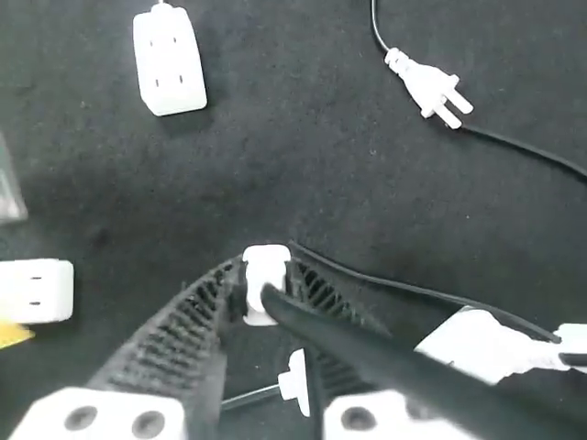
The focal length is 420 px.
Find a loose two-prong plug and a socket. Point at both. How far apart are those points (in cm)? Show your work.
Loose two-prong plug: pixel (429, 87), depth ≈ 21.1 cm
Socket: pixel (31, 291), depth ≈ 19.7 cm
Gap in the image plane ≈ 21.7 cm
Depth gap = 21.1 - 19.7 = 1.4 cm
Straight-line distance = sqrt(gap in the image plane^2 + depth gap^2) = sqrt(21.7^2 + 1.4^2) = 21.7 cm
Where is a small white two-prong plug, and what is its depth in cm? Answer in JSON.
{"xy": [265, 268], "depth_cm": 12.7}
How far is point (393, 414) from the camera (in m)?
0.073
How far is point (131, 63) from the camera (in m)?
0.227
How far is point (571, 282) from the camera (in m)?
0.209
